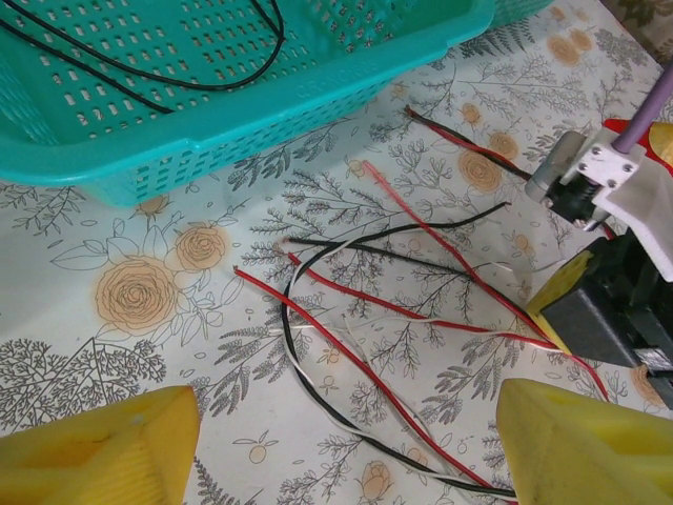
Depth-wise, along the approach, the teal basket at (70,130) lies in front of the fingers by 16.8 cm.
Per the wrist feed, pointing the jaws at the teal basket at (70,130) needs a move up.
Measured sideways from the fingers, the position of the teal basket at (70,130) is 15.6 cm to the left.
